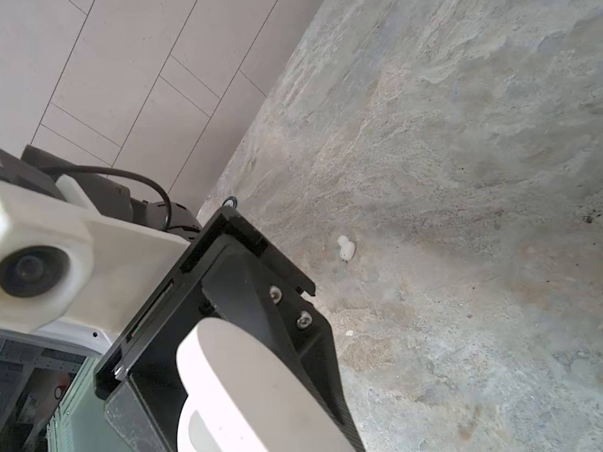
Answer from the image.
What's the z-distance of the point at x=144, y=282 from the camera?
about 144 millimeters
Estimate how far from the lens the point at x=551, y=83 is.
about 412 millimeters
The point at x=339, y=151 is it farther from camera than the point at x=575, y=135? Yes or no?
yes
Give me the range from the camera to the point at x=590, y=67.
about 399 millimeters
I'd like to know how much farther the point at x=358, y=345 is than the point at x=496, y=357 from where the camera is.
about 72 millimeters
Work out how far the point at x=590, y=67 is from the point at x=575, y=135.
about 61 millimeters
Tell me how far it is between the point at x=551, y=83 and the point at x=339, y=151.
about 220 millimeters
